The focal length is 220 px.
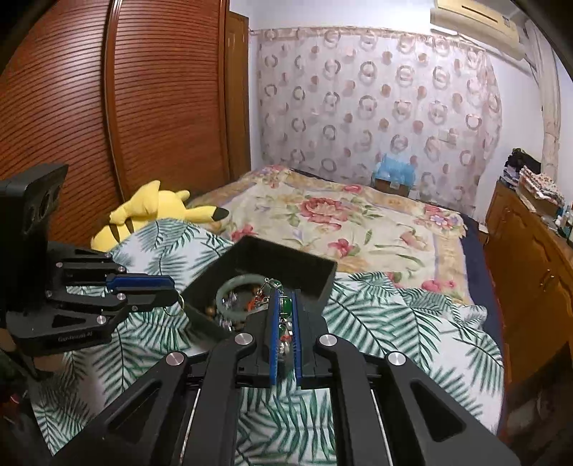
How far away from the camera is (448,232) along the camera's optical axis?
914 millimetres

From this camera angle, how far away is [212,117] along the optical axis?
1.10 metres

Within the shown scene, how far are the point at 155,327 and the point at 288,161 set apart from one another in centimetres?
217.5

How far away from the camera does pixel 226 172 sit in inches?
53.57

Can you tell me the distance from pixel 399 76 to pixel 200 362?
81.88 inches

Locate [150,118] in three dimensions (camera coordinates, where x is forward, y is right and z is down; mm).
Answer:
(761, -624, -568)

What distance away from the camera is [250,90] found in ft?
6.29

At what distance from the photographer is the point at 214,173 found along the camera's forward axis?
1.27m

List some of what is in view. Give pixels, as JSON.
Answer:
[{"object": "green-stone chain", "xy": [285, 305]}]

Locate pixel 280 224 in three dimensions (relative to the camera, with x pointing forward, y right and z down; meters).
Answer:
(0.956, -0.022, -0.075)

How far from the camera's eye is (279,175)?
1394 mm

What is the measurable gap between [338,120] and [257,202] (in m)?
1.23

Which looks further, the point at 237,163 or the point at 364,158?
the point at 364,158

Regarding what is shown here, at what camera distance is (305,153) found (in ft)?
6.72

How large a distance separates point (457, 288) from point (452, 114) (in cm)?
151.7

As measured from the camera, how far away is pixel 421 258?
0.76 m

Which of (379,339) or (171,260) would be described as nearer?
(379,339)

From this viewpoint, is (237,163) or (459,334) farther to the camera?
(237,163)
